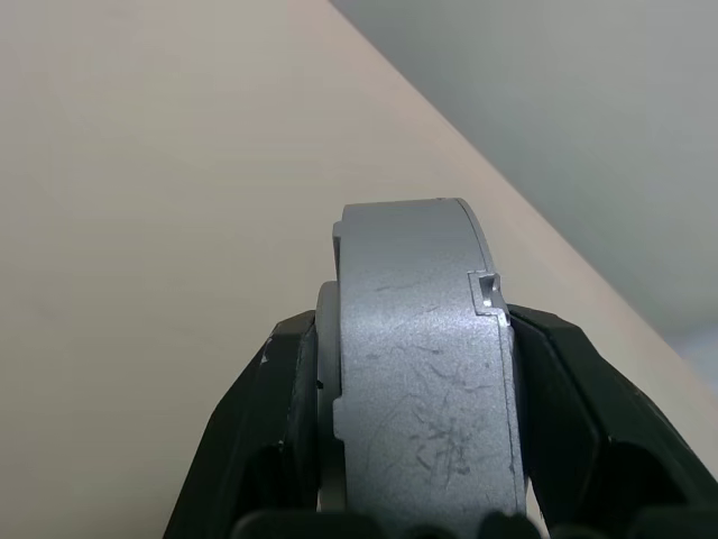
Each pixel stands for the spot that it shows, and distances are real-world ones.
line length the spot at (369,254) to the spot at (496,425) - 4.0 centimeters.
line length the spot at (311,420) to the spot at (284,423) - 1.3 centimeters.
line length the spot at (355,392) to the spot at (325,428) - 1.0 centimeters.
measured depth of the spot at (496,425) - 7.0 centimeters.
